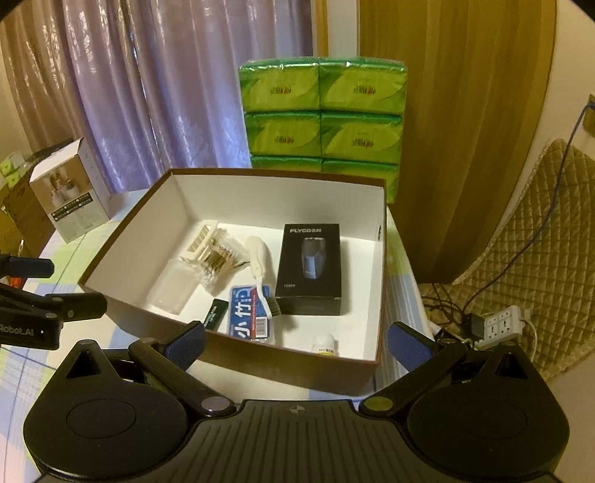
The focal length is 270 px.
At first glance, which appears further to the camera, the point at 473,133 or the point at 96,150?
the point at 96,150

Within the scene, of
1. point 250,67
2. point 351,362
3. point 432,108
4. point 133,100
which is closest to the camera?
point 351,362

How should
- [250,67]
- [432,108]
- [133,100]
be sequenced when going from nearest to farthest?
1. [250,67]
2. [432,108]
3. [133,100]

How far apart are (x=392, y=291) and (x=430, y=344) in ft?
0.95

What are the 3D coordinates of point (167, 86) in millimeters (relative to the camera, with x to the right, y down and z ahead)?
(-614, -810, 1040)

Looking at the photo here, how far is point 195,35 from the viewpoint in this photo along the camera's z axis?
2.884ft

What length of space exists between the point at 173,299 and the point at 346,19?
2.096 ft

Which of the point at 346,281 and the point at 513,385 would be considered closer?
the point at 513,385

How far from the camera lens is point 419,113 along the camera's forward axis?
48.0 centimetres

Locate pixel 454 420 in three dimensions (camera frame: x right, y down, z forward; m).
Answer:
(0.034, 0.036, 0.046)

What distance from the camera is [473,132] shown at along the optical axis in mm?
500

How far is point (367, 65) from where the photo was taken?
0.33 m

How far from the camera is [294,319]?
351 mm

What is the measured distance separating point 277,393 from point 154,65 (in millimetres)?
1408

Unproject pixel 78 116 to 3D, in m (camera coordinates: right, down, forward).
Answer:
(-1.166, -0.748, 0.997)

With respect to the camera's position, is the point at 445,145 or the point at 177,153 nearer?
the point at 445,145

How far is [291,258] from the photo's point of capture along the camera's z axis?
0.36m

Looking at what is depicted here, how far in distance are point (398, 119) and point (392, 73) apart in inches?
3.04

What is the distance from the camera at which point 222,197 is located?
43.5 cm

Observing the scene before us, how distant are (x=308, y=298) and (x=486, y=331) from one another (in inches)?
21.56

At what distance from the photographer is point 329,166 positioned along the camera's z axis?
46.2cm

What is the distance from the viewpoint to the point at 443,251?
80.4 cm

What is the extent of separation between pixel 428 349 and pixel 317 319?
0.26 metres
